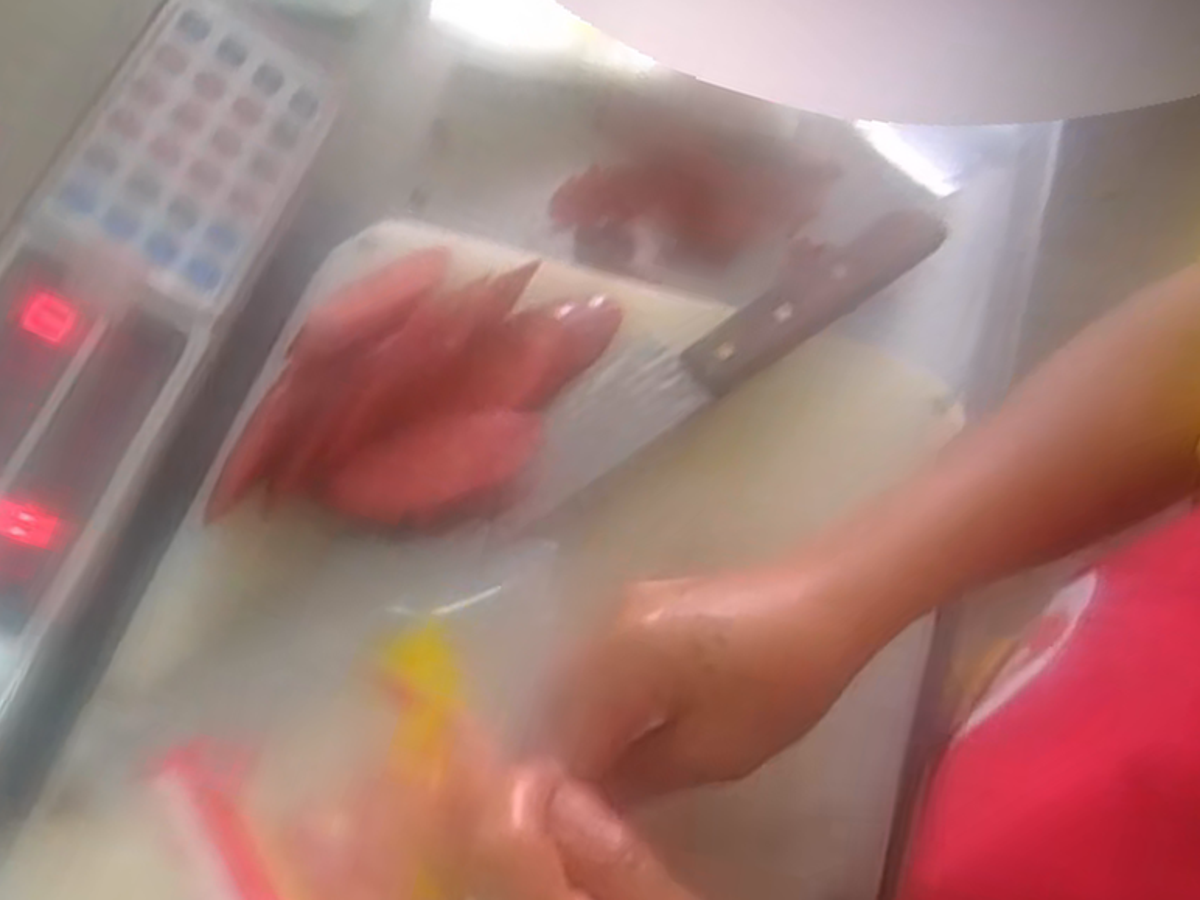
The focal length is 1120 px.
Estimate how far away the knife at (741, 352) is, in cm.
47.2
